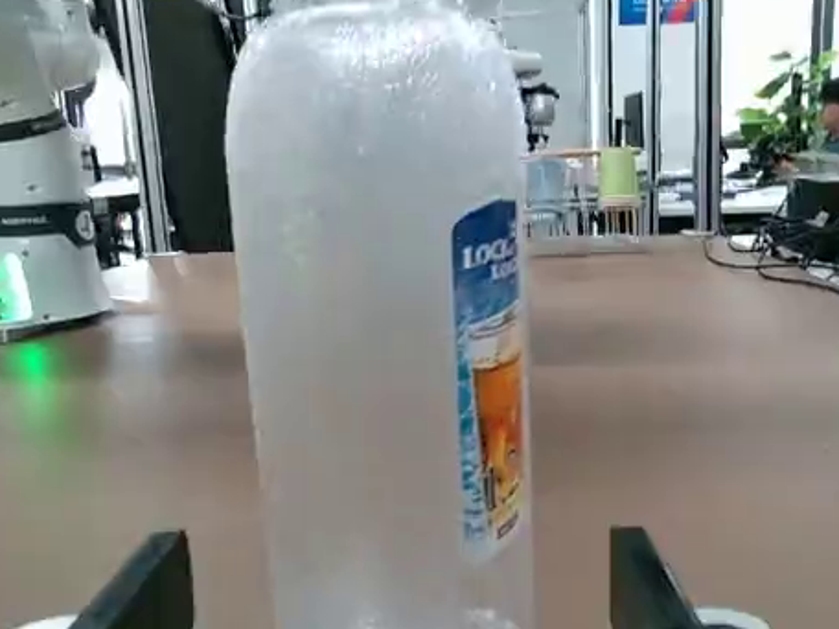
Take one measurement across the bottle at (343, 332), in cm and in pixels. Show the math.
Actual span ≈ 8.2 cm
Opposite edges: (245, 335), (525, 329)
Apparent span = √((525 - 245)² + (335 - 329)²) = 280 px
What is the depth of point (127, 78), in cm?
150.4
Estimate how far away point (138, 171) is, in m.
1.553
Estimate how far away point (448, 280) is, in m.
0.189
